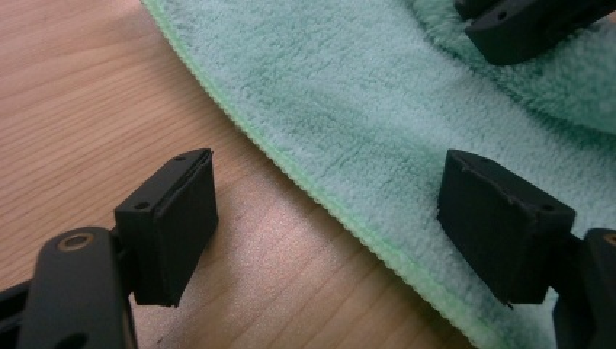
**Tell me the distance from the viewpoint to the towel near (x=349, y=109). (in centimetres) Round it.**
Roughly 10 centimetres.

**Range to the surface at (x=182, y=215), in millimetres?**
It's roughly 72 millimetres from the lens.

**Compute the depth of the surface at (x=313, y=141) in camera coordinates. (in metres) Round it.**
It's roughly 0.10 metres from the lens.

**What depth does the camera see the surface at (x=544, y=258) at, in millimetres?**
The surface at (x=544, y=258) sits about 64 millimetres away.

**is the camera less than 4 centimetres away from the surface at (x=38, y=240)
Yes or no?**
no

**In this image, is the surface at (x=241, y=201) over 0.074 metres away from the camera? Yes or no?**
yes

